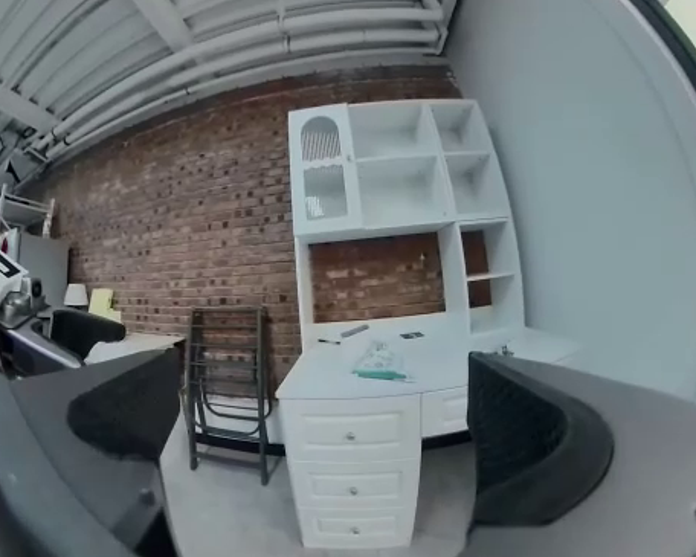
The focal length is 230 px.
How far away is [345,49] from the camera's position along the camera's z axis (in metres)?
1.093

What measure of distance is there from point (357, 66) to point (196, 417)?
8.490 ft

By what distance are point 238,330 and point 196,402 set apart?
51.5 cm

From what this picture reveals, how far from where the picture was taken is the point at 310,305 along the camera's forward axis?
1.142 metres

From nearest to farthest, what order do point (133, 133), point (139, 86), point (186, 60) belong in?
1. point (186, 60)
2. point (139, 86)
3. point (133, 133)

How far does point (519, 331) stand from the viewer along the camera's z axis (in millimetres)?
914

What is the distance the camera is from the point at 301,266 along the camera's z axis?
3.281 ft

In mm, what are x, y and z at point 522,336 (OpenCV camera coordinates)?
(721, 254, 850)

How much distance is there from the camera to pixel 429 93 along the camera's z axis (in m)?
1.264

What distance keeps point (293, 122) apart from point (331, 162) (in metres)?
0.305

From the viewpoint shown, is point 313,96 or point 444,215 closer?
point 444,215

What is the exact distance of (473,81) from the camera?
3.486ft

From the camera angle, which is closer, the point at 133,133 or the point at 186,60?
the point at 186,60

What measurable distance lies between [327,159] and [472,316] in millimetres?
1097

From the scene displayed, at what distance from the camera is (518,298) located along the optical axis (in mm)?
966

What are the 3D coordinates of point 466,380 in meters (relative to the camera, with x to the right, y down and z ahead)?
(0.337, 0.294, 0.615)

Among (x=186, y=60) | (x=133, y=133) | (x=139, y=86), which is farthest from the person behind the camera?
(x=133, y=133)

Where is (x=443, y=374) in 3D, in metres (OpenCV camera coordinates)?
(0.289, 0.292, 0.668)

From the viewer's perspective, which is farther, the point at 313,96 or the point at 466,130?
the point at 313,96

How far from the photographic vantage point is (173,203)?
1.252 metres

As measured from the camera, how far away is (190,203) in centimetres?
125.5

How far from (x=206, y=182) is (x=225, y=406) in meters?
1.444

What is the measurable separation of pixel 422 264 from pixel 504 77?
1111 millimetres
